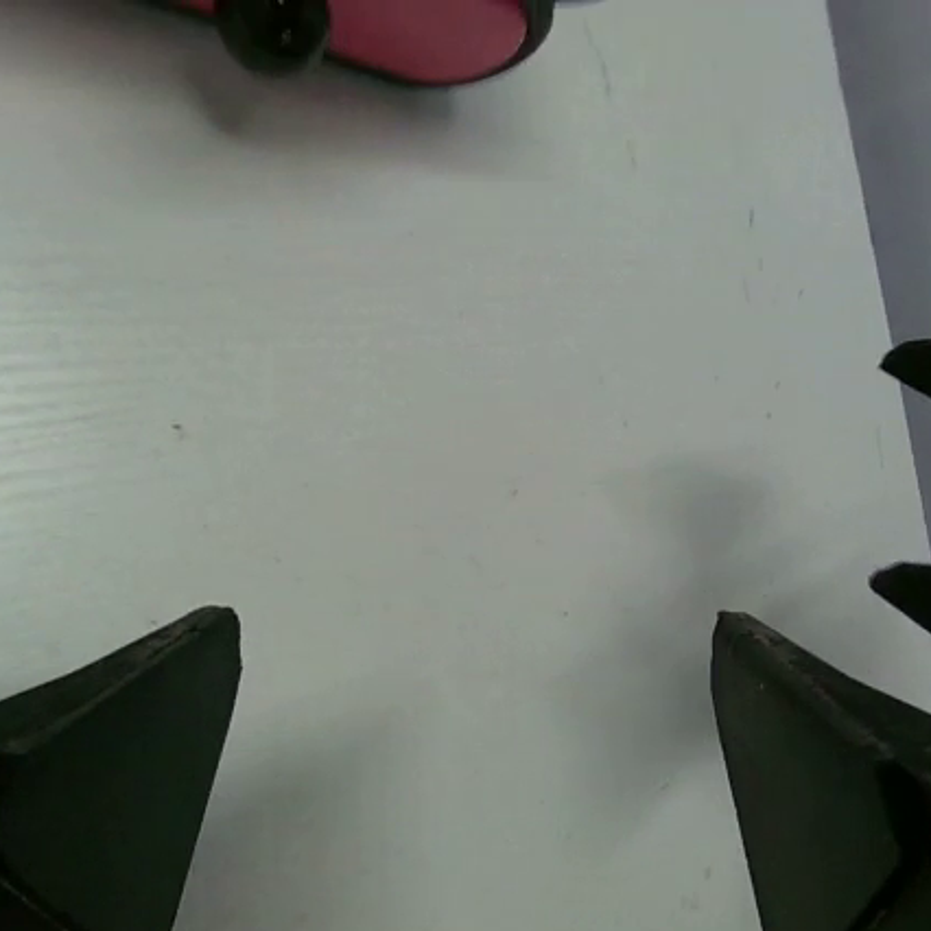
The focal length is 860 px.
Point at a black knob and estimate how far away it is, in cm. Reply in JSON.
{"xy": [272, 38], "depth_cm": 22.7}
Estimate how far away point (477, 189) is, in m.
0.329
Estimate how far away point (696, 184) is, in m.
0.437
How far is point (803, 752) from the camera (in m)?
0.102
